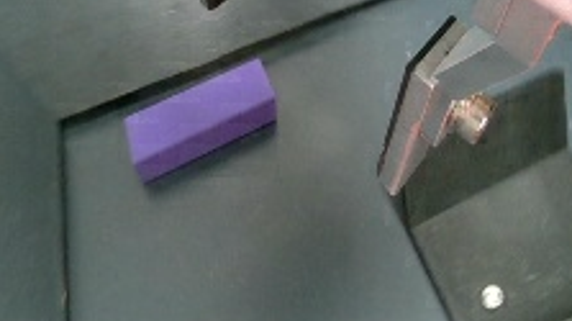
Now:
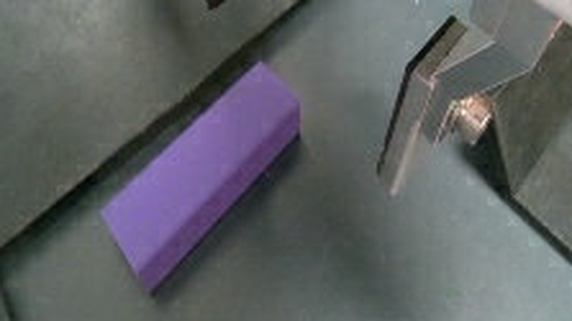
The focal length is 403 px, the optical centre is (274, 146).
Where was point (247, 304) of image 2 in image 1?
[200, 217]
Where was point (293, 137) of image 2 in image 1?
[270, 121]
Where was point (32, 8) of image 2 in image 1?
out of view
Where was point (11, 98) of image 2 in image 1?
[91, 26]
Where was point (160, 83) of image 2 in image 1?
[189, 49]
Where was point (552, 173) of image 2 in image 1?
[452, 226]
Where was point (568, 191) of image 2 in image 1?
[457, 243]
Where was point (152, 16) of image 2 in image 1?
[193, 0]
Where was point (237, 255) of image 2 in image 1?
[204, 184]
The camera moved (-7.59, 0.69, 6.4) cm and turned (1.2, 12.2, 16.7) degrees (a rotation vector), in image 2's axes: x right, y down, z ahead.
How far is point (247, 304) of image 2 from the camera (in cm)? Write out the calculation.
In image 1: (200, 217)
Lens distortion: small, but non-square pixels can throw off triangulation
Estimated depth ~ 18.1 cm
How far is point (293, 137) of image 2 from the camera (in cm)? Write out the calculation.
In image 1: (270, 121)
Lens distortion: small
With the camera's turn undone = (270, 121) rotated by (-1.2, -12.2, -16.7) degrees = (178, 144)
Disparity in x = 178 - 293 = -115 px
Pixels from centre = 178 - 274 = -96 px
Depth = (focal length * move right - pixels from centre * move ahead) / disparity = (403 * (-7.59) - (-96) * 6.4) / (-115) = (-3058.77 - (-614.4)) / (-115) = -2444.37 / (-115) = 21.3 cm
